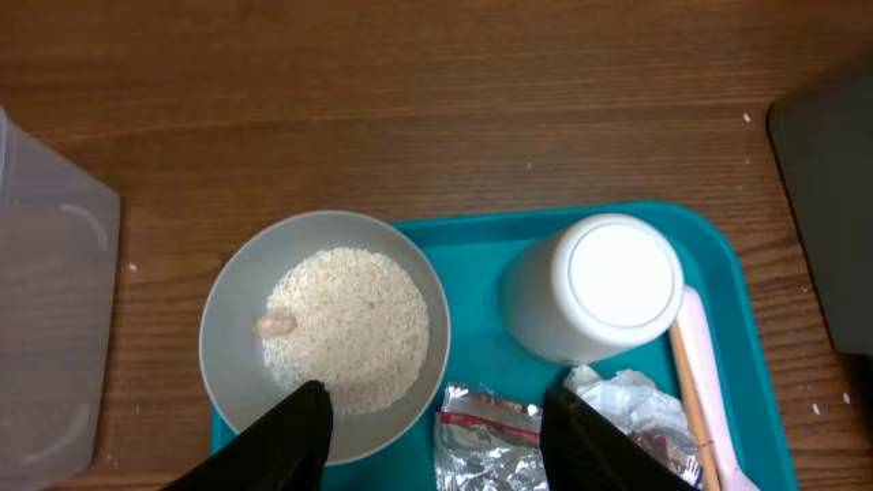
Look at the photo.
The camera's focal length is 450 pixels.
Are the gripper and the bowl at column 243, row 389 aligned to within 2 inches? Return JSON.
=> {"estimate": false}
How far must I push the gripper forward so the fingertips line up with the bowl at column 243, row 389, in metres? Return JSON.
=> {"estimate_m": 0.099}
